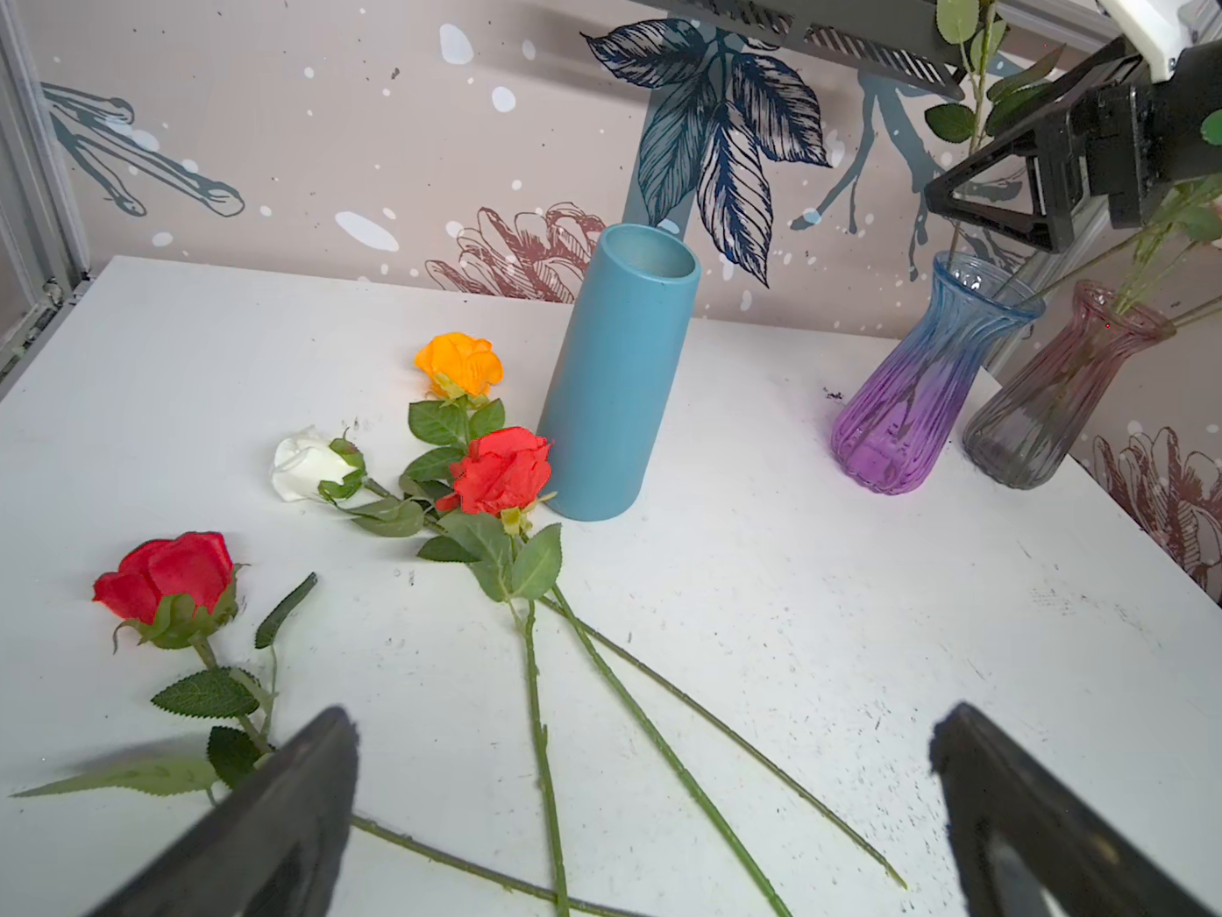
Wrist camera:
Would it be a mistake to describe the white rose seen at <305, 461> as being to the left of the blue vase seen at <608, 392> in this photo?
=> no
Pushing the white rose seen at <305, 461> over toward the red rose seen at <503, 472>: right or left, camera view?
=> right
